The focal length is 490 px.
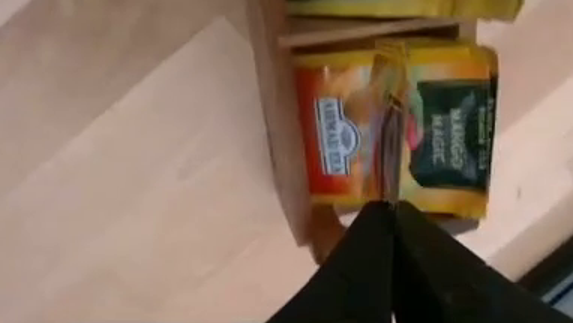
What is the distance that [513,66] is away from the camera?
233 millimetres

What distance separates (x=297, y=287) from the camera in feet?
0.22

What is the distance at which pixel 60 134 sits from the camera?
0.677 ft

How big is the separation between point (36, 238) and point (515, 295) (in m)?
0.21

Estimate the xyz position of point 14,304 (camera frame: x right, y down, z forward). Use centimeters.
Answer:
(-12.2, 6.4, 23.3)

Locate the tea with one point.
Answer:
[396, 123]

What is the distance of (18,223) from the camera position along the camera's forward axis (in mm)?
218

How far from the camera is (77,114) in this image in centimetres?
20.4

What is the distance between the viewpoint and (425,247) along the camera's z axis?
7.7cm

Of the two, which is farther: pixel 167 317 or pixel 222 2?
pixel 167 317

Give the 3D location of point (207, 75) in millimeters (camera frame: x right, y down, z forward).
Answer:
(-33, -36, 208)

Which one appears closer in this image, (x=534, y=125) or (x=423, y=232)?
(x=423, y=232)

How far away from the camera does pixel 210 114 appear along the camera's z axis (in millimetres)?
215

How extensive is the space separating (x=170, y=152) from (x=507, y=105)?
16.8cm

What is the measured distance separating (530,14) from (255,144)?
146 millimetres

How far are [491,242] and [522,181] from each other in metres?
0.04

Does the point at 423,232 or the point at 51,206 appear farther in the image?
the point at 51,206

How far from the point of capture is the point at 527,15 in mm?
224
